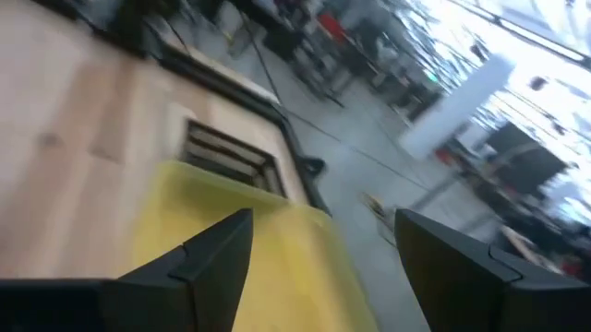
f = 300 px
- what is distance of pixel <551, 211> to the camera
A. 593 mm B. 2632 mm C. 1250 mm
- B
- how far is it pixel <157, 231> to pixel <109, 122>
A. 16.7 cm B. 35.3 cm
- A
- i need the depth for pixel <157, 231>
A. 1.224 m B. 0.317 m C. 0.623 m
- B
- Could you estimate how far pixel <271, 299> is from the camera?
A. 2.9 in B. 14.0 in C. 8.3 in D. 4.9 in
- B
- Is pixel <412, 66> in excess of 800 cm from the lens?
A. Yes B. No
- B
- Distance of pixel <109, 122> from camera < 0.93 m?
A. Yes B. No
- A
